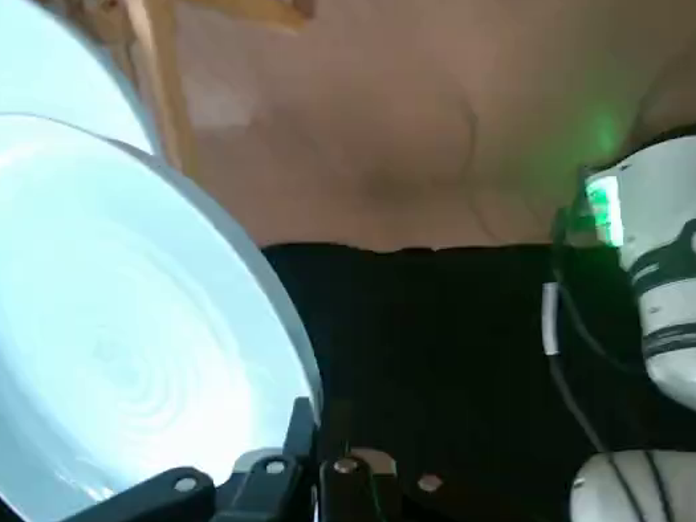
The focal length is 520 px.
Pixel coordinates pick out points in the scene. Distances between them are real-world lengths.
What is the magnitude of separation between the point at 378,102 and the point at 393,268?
0.329 metres

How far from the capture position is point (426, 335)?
2.333ft

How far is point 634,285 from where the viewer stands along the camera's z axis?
502 mm

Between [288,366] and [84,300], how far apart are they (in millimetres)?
76

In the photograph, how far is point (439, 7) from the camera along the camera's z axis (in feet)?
1.289

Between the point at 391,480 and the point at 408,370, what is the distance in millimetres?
595

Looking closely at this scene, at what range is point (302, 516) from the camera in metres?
0.114

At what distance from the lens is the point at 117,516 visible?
0.308 ft

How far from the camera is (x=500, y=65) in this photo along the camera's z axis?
1.448 ft

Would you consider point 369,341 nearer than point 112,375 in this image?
No

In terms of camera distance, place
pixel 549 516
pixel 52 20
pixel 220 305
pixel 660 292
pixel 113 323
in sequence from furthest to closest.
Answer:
pixel 549 516 → pixel 660 292 → pixel 52 20 → pixel 113 323 → pixel 220 305

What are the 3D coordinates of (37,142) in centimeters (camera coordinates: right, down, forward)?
(-8.6, -3.3, 14.1)

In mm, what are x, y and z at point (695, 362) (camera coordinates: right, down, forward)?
(292, 85, 428)

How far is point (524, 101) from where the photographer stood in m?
0.477

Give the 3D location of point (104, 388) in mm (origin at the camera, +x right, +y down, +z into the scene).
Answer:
(-88, 46, 187)

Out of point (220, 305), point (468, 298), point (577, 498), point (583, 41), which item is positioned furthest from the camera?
point (468, 298)

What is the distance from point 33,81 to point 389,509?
0.903ft

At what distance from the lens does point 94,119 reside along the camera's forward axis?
26.1cm

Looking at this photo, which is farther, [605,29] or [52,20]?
[605,29]

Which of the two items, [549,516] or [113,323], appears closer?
[113,323]

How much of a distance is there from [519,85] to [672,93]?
0.441 ft

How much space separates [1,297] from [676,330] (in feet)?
1.611

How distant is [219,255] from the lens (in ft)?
0.460
